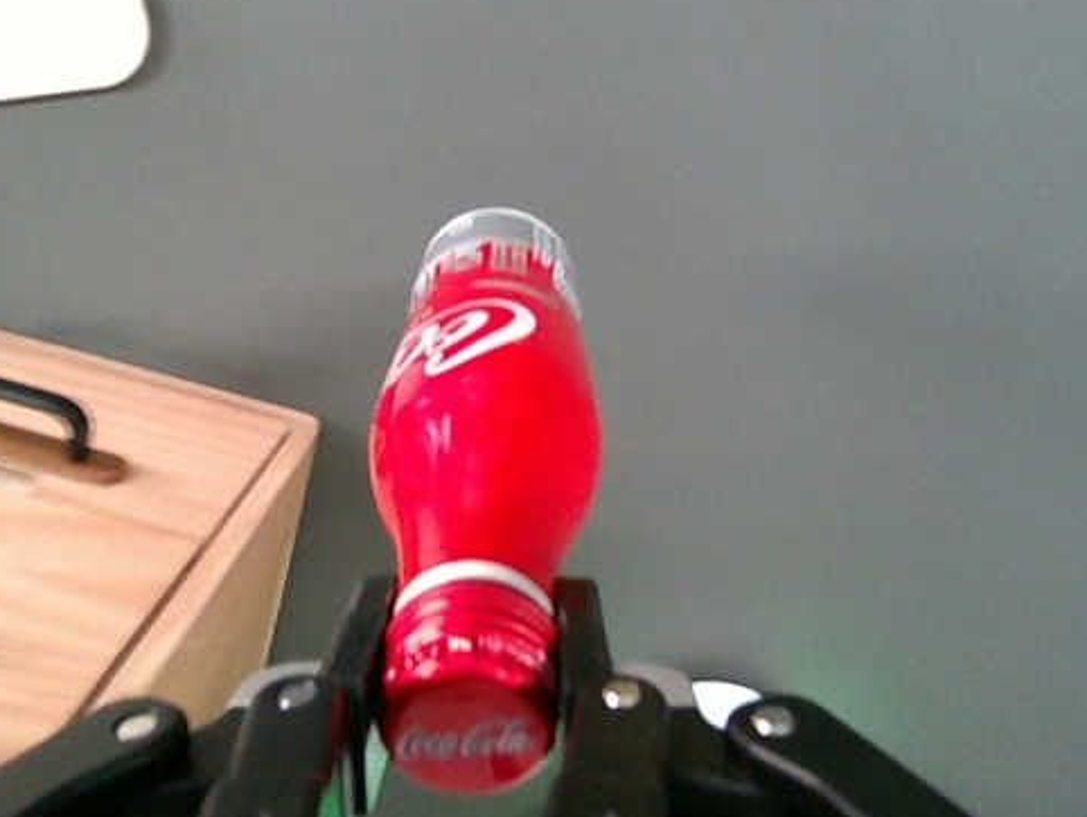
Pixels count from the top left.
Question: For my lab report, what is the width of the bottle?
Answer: 0.041 metres

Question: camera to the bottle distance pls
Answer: 0.155 metres

